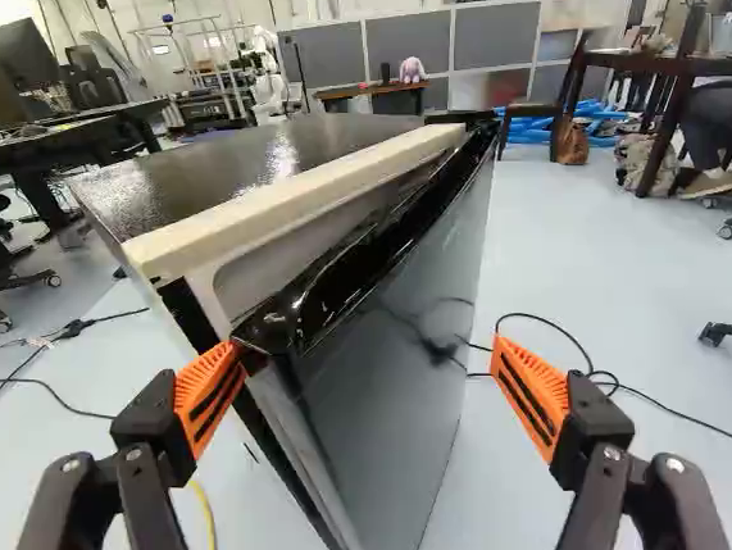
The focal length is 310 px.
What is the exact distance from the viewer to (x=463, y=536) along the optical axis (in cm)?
66.2

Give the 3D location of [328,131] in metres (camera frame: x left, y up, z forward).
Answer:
(0.057, 0.223, 0.479)

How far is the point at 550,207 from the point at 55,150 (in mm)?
2561

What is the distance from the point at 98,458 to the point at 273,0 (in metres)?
7.42

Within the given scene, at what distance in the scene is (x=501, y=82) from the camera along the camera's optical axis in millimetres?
3261

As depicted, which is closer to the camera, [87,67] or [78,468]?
[78,468]

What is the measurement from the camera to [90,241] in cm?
225.0

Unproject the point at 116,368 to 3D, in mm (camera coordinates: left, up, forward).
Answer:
(968, -365, 1180)

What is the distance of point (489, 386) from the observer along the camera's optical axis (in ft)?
3.15

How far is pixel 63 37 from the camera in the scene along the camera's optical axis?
4643 mm

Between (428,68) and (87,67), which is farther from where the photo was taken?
(428,68)

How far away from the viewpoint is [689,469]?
0.09 metres

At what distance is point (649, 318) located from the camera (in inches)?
44.66

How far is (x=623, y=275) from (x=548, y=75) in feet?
9.73

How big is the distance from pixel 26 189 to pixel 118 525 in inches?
111.68

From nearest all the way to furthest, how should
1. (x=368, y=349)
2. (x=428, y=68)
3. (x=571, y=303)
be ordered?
(x=368, y=349) < (x=571, y=303) < (x=428, y=68)

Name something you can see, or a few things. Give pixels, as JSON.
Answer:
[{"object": "shiny fridge door", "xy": [395, 394]}]

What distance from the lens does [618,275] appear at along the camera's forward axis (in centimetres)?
136.1
